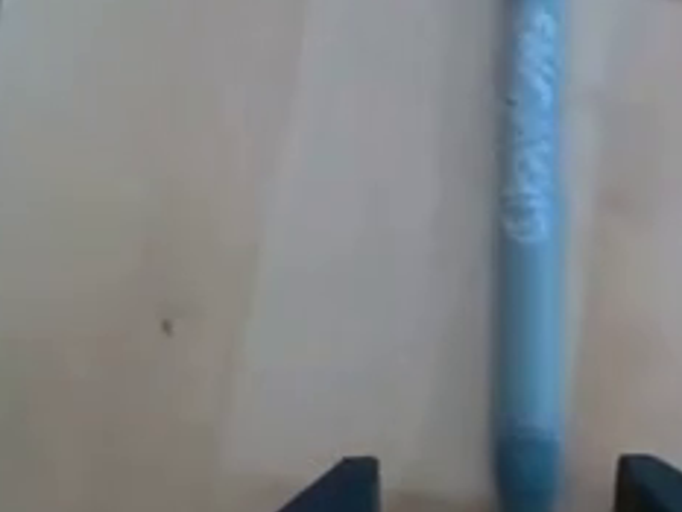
From the camera, how far is the spot at pixel (540, 487), in millimetres? -> 104 mm
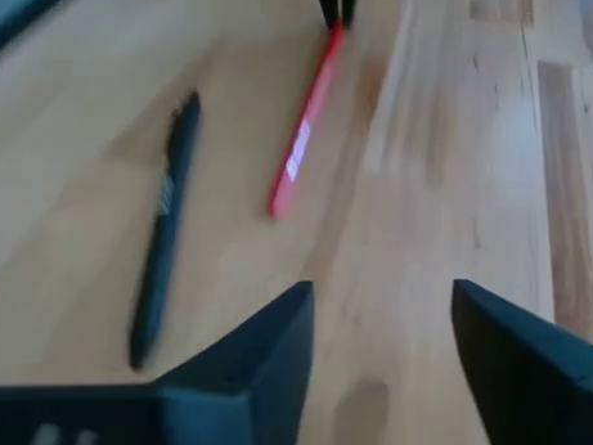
From the camera, how far is the pencil at (302, 135), in millimetres? -> 212 mm
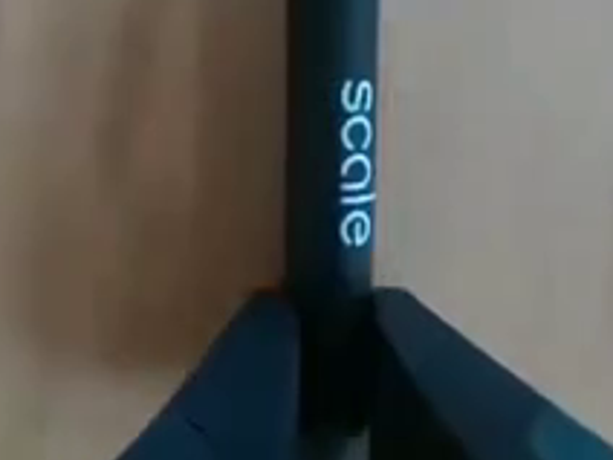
From the camera, how far is the spot at pixel (493, 452), in millimetres? -> 70 mm
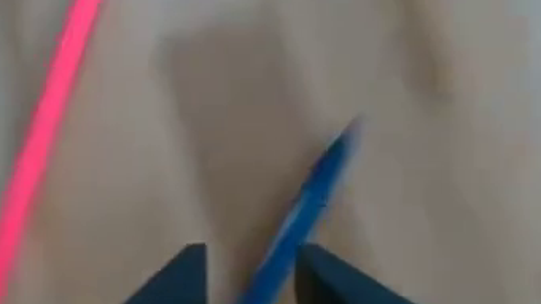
From the camera, how far is the spot at pixel (66, 131), in millimetres? -> 153 mm
